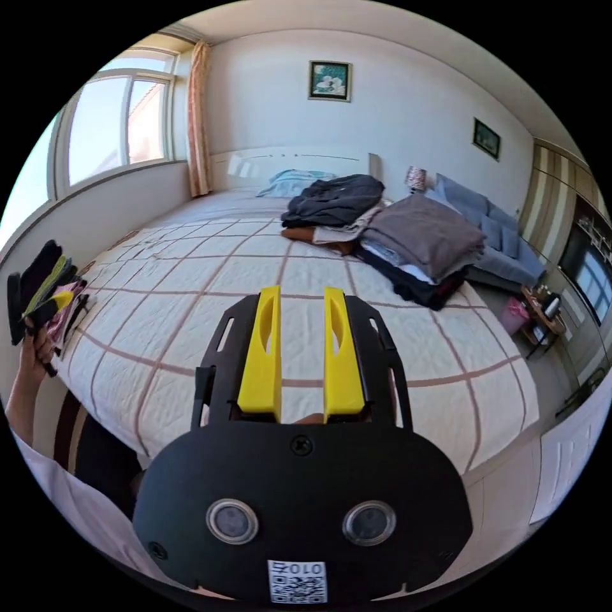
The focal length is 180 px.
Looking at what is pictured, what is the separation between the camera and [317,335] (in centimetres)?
33.4

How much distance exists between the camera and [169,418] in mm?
205

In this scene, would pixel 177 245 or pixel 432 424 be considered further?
pixel 177 245

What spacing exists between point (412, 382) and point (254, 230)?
2.683 ft

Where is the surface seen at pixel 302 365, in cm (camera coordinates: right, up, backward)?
(-0.7, -8.8, -28.7)

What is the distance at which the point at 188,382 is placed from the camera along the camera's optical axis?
24.8 cm

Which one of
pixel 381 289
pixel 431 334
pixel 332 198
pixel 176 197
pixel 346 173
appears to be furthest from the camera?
pixel 346 173

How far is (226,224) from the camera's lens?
829 mm

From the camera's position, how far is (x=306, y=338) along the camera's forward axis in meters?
0.328

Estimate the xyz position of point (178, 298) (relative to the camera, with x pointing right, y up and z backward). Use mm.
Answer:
(-334, 36, -396)

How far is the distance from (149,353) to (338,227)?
0.611 metres

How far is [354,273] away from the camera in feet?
1.664

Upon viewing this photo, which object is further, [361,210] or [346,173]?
[346,173]

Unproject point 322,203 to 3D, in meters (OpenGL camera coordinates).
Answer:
(0.050, 0.356, -0.522)

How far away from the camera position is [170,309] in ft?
1.194

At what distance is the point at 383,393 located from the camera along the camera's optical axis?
0.064 metres

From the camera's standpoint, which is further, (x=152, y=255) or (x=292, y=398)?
(x=152, y=255)

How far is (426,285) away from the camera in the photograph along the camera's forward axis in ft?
1.243

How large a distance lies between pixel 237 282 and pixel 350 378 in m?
0.444

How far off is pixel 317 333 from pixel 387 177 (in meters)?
2.261

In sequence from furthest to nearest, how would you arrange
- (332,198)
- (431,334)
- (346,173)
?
(346,173) > (332,198) > (431,334)

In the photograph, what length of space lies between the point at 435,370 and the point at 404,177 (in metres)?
2.292

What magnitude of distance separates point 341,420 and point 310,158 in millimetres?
2293
